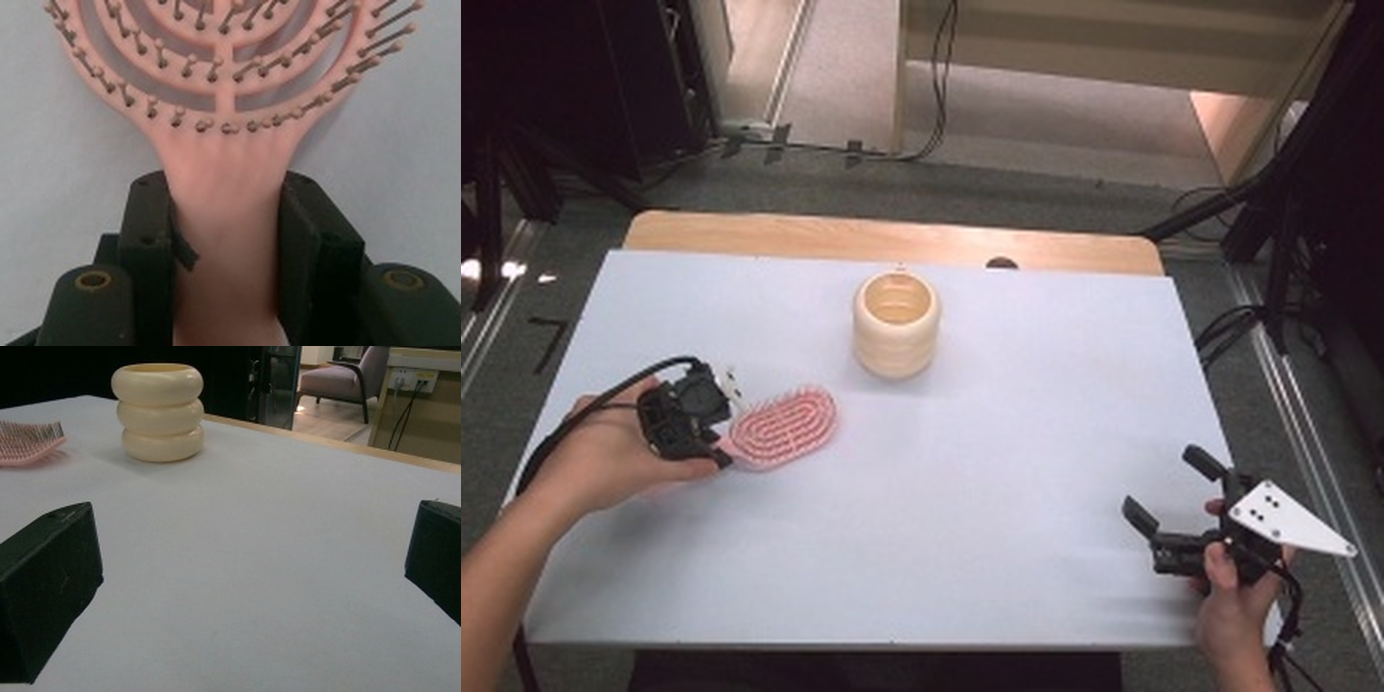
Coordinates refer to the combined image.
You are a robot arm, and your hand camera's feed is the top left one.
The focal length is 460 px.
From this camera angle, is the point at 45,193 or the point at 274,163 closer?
the point at 274,163

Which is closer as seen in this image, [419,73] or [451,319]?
[451,319]

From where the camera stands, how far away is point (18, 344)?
0.216 ft

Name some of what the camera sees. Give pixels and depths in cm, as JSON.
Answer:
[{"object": "brush handle", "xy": [223, 267], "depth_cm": 9.1}]

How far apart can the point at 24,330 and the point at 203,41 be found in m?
0.087

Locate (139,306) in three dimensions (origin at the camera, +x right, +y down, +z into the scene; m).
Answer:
(-0.015, 0.022, 0.075)

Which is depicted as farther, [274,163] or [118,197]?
[118,197]

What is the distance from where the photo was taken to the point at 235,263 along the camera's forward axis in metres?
0.091

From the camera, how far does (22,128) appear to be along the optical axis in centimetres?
11.4

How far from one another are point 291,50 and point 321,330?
51 mm

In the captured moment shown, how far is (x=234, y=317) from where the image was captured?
0.092 metres

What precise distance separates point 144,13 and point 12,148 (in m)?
0.053

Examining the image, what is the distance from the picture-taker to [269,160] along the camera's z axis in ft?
0.301

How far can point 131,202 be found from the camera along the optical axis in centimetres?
8.8

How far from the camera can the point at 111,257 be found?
85 mm

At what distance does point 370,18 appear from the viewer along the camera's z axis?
3.67 inches

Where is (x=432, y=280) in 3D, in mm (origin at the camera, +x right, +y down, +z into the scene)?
(32, 17, 78)
